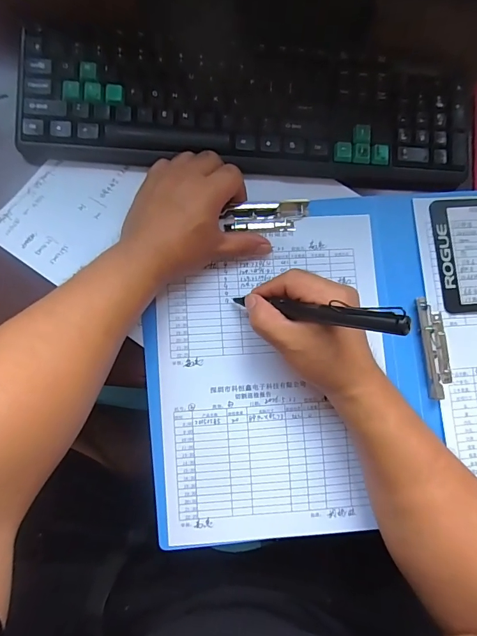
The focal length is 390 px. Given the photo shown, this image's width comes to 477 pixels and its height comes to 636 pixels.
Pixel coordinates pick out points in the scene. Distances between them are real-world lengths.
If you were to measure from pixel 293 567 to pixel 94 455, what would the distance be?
0.276 metres

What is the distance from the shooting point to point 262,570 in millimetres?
421

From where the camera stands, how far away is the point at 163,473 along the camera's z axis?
346 mm

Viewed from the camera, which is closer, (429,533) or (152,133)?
(429,533)

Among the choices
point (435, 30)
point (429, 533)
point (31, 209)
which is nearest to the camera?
point (429, 533)

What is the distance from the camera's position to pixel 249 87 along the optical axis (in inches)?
14.93

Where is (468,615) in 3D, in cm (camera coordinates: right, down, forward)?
(16.2, 21.0, 26.7)

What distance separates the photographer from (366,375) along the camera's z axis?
30.4cm

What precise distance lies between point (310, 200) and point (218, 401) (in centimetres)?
21.4

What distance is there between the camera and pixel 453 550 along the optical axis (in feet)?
0.879

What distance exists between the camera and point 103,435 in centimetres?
50.9

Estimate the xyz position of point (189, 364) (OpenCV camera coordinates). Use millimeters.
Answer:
(-45, 43, 355)

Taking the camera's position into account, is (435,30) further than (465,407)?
Yes

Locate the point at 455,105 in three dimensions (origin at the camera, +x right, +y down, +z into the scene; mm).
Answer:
(217, -212, 396)

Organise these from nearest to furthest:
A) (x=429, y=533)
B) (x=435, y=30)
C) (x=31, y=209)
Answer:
(x=429, y=533), (x=31, y=209), (x=435, y=30)

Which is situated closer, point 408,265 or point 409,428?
point 409,428

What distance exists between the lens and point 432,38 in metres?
0.439

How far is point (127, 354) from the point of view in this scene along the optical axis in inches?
13.60

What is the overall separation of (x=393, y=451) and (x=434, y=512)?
4.8 centimetres

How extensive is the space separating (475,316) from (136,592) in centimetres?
43.4

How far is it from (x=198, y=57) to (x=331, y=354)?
1.001 feet

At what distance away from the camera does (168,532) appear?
0.343 meters

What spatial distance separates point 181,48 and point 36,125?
0.153m
